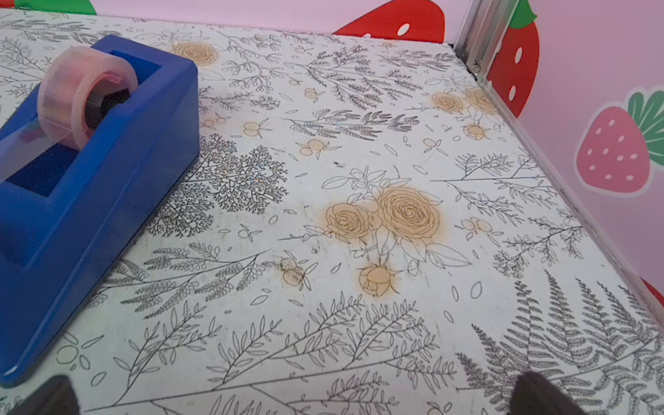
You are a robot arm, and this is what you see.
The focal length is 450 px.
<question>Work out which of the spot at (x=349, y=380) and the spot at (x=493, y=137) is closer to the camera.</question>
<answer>The spot at (x=349, y=380) is nearer the lens.</answer>
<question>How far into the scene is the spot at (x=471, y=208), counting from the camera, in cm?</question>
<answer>Its depth is about 31.3 cm.</answer>
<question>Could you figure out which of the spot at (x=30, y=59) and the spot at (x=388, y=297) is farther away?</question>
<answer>The spot at (x=30, y=59) is more distant.</answer>
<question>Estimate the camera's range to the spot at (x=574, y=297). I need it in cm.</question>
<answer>28.0 cm.</answer>
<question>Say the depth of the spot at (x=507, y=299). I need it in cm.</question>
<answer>26.7 cm, roughly.</answer>
